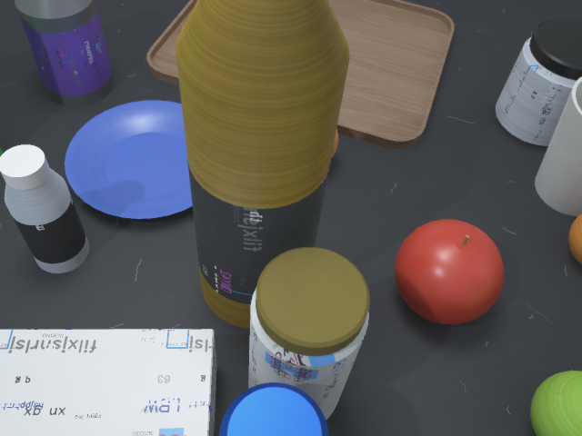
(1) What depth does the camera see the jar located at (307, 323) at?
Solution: Maybe 29.8 centimetres.
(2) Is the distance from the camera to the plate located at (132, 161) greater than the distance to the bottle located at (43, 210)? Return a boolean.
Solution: true
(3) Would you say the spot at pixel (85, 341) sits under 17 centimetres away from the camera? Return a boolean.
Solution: false
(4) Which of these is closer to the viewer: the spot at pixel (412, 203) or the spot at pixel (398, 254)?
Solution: The closer one is the spot at pixel (398, 254).
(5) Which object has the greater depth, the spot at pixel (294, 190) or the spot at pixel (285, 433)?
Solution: the spot at pixel (294, 190)
